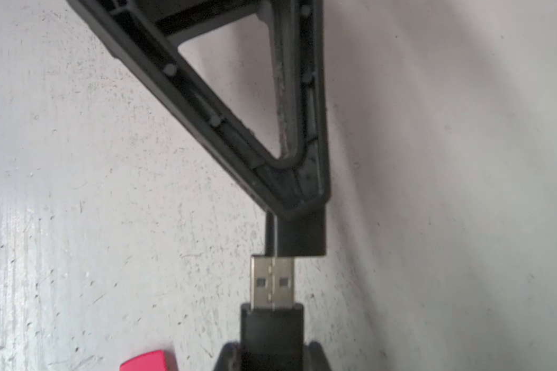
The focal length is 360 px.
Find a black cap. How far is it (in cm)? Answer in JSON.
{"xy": [299, 237], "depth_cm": 9.5}
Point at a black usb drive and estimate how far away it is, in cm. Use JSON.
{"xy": [271, 334], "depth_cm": 9.2}
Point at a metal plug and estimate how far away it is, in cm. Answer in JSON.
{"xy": [273, 280], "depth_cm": 9.3}
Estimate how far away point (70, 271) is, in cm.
16.6
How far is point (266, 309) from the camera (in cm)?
9.3
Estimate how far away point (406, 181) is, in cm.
21.0
